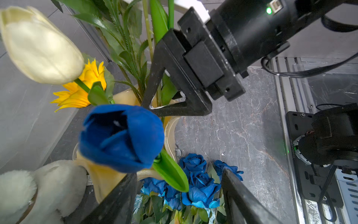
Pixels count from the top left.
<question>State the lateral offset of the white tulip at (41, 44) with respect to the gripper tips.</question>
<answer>Left: 8.3 centimetres.</answer>
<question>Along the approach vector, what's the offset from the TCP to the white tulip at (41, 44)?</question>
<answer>About 2.1 centimetres.</answer>
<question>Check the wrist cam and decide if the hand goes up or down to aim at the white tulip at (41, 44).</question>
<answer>Up.</answer>
